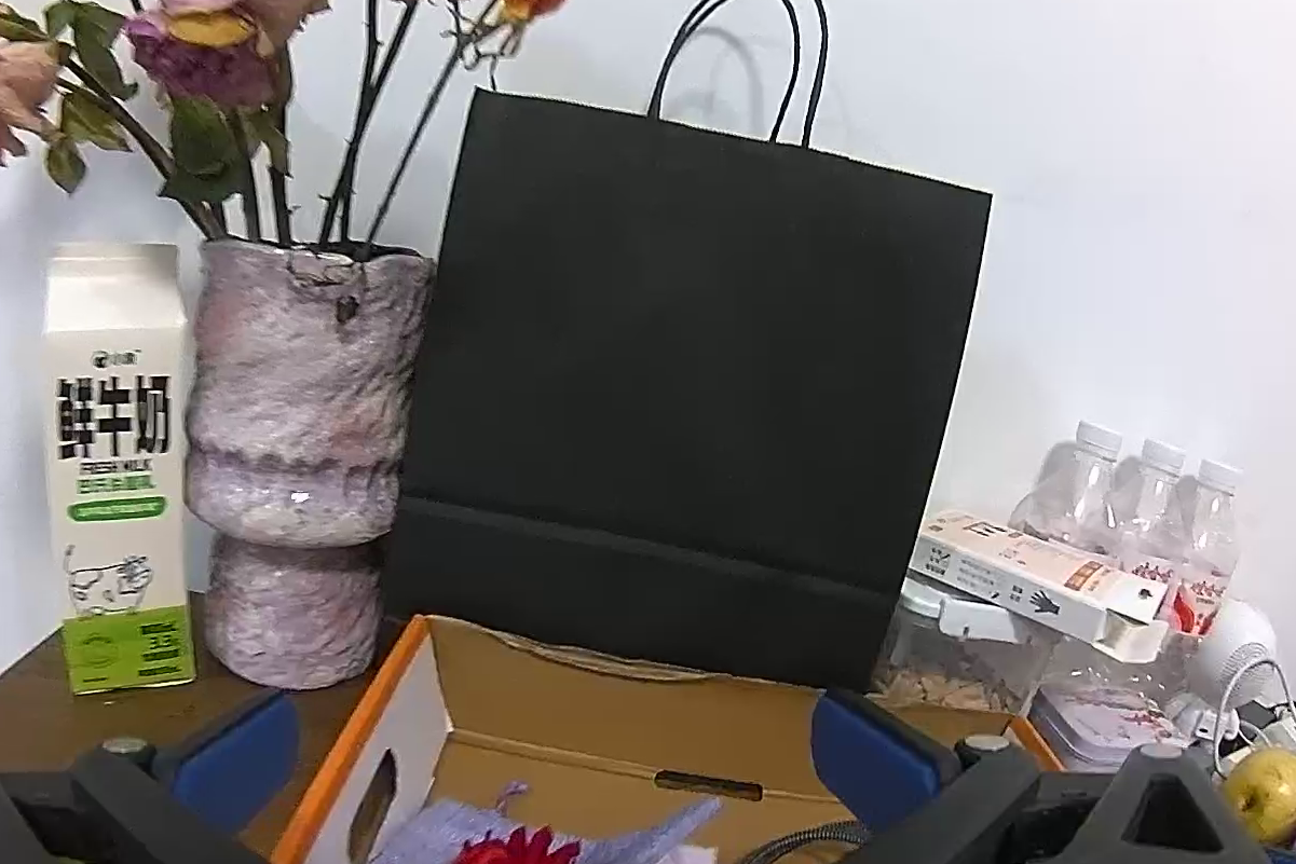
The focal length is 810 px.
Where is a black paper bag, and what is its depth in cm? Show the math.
Pixel: (689, 360)
Opposite edges: (421, 344), (938, 448)
Size in pixels = √((938 - 421)² + (448 - 344)²) = 527 px
Actual size ≈ 24.8 cm
Depth = focal length × actual size / size in pixels = 810 × 24.8 / 527 = 38.1 cm
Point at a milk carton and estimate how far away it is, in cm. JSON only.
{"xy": [113, 302], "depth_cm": 33.7}
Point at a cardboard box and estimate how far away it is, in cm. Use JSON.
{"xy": [1066, 589], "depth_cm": 34.6}
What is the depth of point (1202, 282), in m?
0.410
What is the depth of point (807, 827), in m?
0.378
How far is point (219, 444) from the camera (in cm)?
36.9
